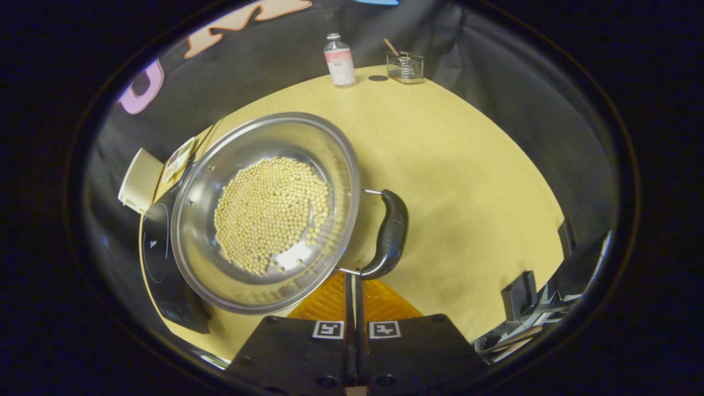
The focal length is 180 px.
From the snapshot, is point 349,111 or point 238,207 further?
point 349,111

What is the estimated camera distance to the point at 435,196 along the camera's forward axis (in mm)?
205

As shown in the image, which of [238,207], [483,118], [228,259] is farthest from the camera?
[483,118]

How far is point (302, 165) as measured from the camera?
0.777ft

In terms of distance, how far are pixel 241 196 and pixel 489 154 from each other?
413mm

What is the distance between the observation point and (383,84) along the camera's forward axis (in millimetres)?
350

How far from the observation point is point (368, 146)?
0.254 m

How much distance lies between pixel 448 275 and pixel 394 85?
18.28 inches

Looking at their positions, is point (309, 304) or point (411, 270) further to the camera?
point (411, 270)

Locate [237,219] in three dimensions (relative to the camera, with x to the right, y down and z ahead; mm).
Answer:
(-170, 27, 221)

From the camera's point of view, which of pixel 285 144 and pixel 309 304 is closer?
pixel 309 304

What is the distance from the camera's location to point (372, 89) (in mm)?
339

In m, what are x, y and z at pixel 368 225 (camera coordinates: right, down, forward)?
(0.019, 0.030, 0.201)

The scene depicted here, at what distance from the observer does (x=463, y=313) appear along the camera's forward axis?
13.5cm

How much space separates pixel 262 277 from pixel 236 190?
0.523 ft

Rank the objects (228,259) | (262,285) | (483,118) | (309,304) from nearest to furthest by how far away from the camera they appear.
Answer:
(309,304), (262,285), (228,259), (483,118)

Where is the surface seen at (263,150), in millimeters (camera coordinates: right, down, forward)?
(-141, -94, 243)

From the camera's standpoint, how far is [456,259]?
167 mm

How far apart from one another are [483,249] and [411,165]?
159mm

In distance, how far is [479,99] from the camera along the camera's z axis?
0.489m

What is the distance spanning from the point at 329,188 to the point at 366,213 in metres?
0.057

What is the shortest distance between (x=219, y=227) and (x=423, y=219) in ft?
0.955

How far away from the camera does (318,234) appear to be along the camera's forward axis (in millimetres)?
196
